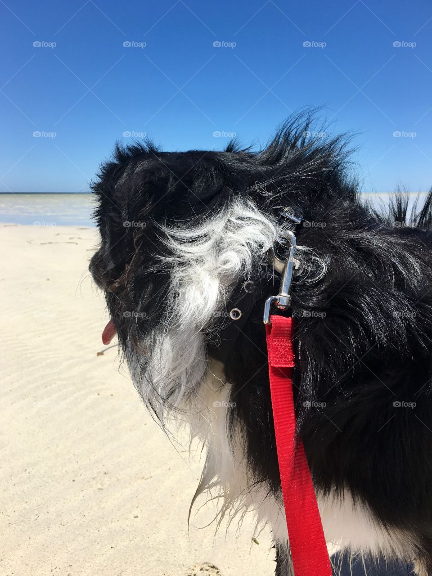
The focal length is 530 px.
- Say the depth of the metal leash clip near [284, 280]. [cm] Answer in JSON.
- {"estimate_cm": 41}
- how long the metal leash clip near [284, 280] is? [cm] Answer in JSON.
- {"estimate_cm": 7}
